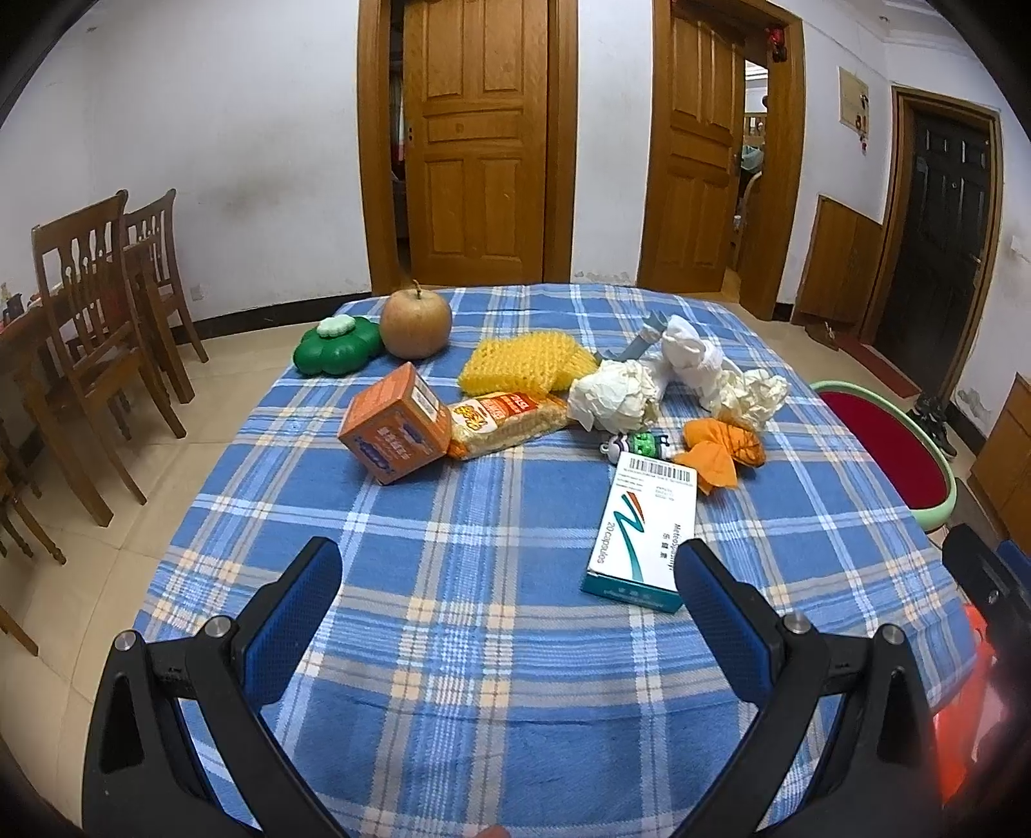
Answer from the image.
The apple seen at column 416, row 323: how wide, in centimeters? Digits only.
6.7
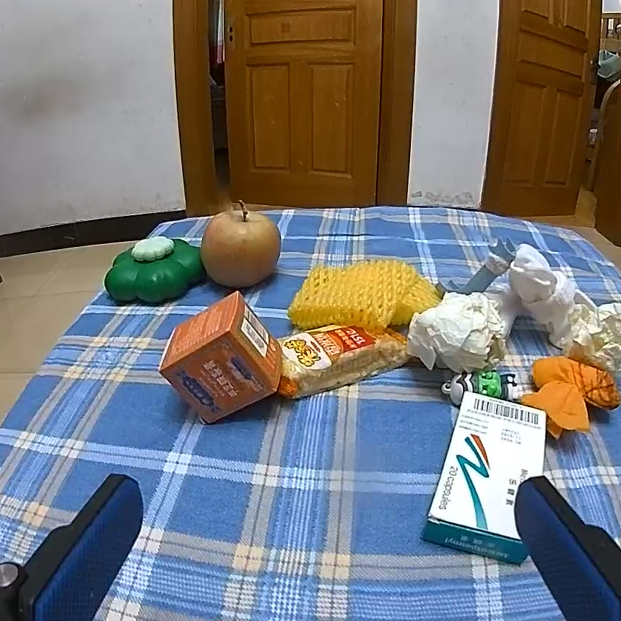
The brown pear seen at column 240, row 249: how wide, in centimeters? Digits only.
6.6
